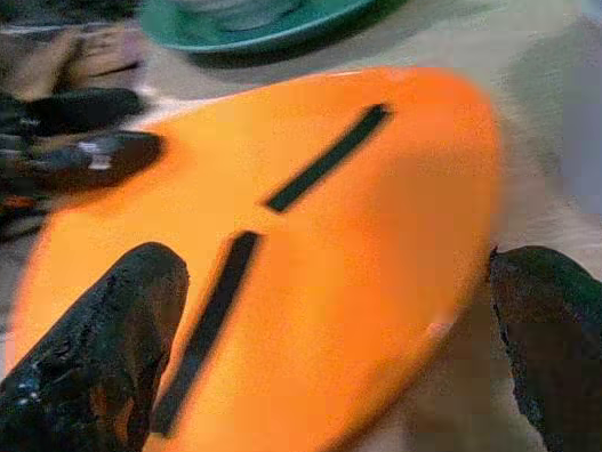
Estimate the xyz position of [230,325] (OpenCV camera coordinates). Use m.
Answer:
(-0.028, 0.039, 0.181)

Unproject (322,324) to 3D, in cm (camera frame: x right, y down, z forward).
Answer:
(0.8, 3.6, 16.9)

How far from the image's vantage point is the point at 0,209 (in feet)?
0.889

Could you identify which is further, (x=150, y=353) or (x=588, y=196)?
(x=588, y=196)

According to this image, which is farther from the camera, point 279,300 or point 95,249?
point 95,249

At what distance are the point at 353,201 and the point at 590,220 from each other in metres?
0.091

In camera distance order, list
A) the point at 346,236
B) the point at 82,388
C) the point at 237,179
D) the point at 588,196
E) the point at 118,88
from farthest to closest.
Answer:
the point at 118,88 → the point at 237,179 → the point at 346,236 → the point at 588,196 → the point at 82,388

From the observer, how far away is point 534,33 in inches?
9.93

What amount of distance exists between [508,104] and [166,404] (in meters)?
0.201

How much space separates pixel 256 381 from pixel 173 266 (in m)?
0.083

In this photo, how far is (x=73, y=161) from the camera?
252 mm

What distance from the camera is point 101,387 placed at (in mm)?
64

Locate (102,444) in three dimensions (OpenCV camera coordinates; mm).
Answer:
(-28, 31, 65)

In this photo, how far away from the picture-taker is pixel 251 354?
0.170 meters

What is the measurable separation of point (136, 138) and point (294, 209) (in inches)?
4.27

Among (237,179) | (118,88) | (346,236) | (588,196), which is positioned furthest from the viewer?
(118,88)

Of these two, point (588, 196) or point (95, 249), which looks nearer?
point (588, 196)

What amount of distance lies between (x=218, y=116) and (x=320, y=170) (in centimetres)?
8.2

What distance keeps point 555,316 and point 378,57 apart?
237 mm

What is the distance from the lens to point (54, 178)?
0.841ft

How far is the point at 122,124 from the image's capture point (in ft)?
1.048

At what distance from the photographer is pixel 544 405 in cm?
7.9

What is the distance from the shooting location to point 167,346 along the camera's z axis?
0.295ft
